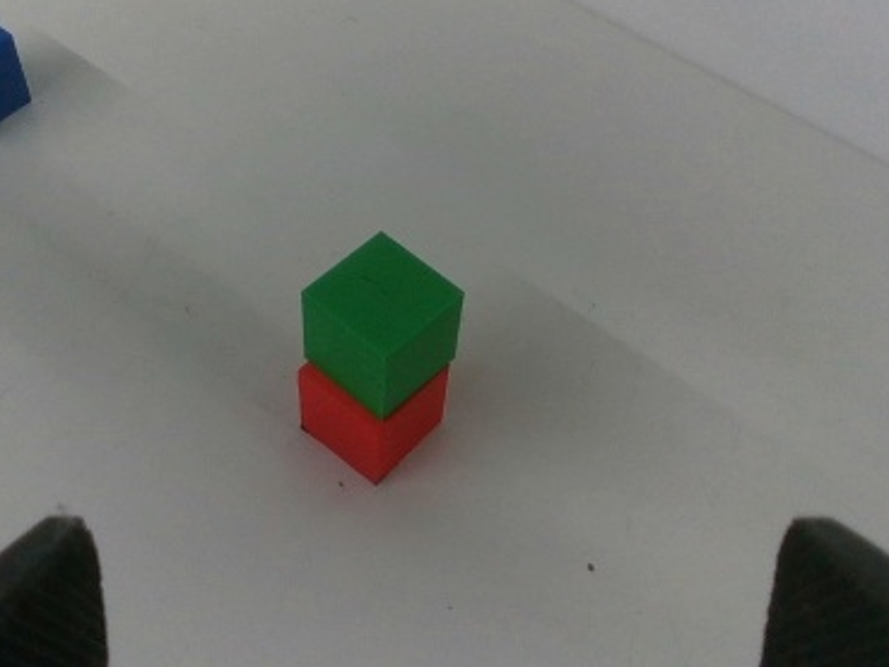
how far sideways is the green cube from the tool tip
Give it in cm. left: 0.5 cm
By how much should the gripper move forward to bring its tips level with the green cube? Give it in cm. about 32.7 cm
